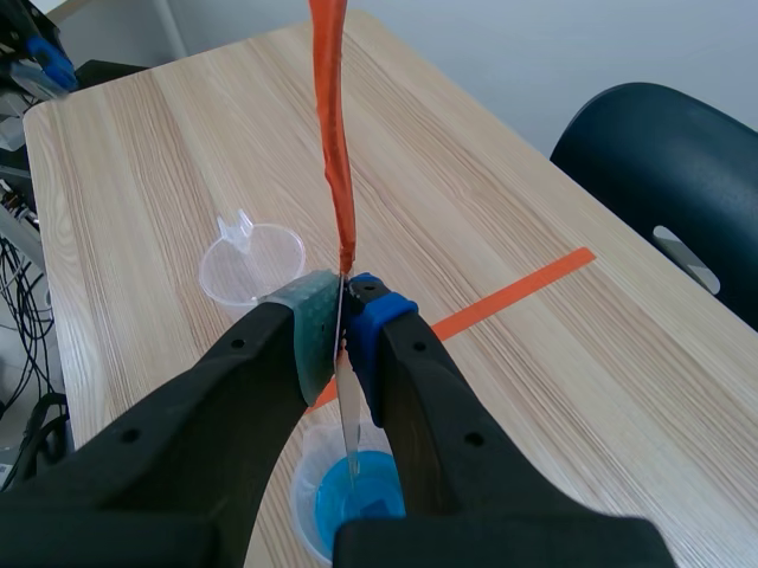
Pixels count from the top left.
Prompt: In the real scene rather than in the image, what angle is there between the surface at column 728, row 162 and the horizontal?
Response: Roughly 48 degrees

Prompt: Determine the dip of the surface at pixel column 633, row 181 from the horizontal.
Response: Roughly 68 degrees

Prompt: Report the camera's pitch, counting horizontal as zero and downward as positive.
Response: Roughly 55 degrees

